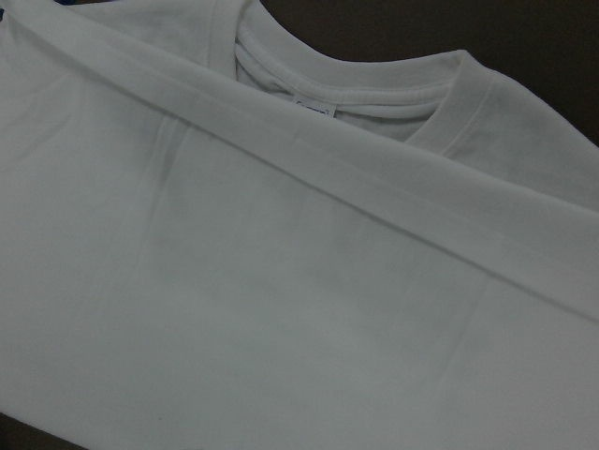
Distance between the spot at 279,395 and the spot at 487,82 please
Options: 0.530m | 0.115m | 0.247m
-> 0.247m
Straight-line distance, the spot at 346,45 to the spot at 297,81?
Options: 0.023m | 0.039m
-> 0.039m
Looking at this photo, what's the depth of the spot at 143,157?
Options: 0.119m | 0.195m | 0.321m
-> 0.321m
